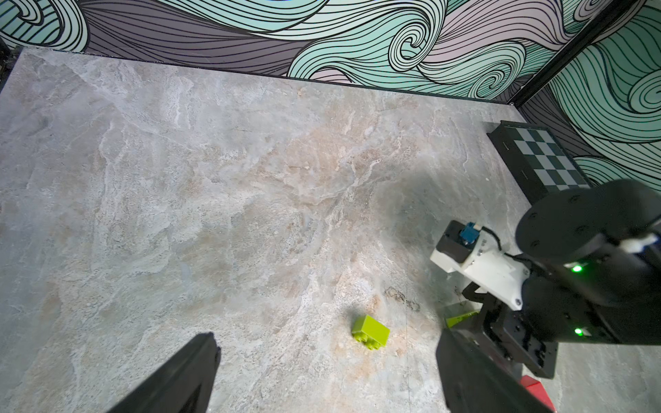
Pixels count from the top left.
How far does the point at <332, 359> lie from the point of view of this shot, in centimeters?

about 27cm

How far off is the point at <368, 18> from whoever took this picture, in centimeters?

about 46cm

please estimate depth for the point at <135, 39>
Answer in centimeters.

about 39cm

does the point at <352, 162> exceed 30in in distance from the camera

nope

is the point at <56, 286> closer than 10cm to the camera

nope

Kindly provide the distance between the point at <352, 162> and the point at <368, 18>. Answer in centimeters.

about 28cm

